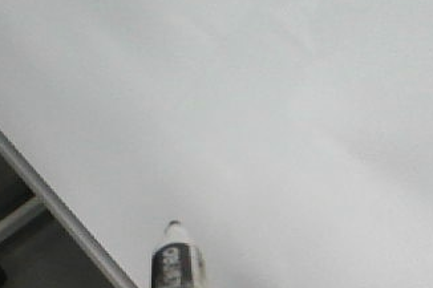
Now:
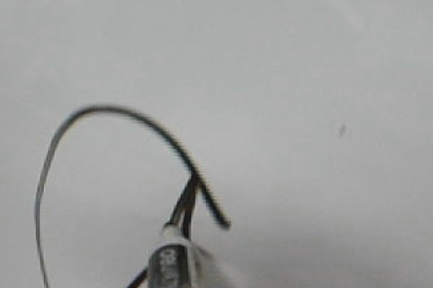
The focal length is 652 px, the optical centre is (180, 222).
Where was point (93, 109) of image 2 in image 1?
out of view
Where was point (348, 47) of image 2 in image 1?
out of view
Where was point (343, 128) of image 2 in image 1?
out of view
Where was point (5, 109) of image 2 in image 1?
out of view
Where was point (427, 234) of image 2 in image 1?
out of view
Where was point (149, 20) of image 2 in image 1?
out of view
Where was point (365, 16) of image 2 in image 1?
out of view
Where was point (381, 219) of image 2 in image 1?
out of view
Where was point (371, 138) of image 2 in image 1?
out of view
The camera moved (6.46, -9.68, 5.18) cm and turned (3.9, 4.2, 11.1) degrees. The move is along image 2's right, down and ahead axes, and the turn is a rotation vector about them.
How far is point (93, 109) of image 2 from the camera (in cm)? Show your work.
In image 1: out of view, so can't triangulate
Estimated depth ≈ 20.7 cm
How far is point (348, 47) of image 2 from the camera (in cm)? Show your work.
In image 1: out of view, so can't triangulate
Estimated depth ≈ 14.5 cm
